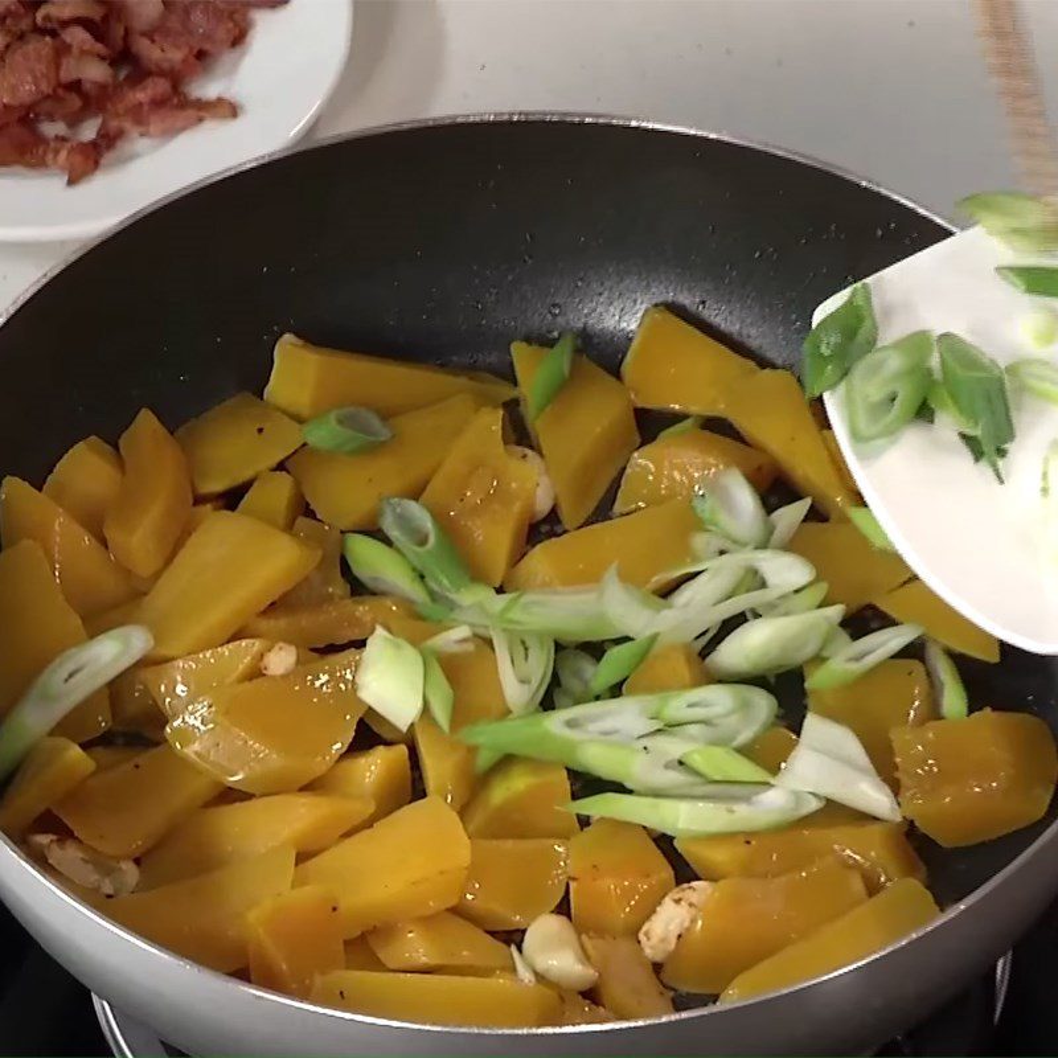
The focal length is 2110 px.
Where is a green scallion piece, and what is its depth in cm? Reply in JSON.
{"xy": [977, 397], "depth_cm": 45.3}
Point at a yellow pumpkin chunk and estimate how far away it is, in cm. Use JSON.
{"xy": [368, 382], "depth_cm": 53.1}
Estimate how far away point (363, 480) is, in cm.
51.9
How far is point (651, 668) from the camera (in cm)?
48.2
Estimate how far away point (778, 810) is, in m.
0.46
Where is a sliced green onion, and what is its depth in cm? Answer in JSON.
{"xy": [702, 810], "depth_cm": 45.3}
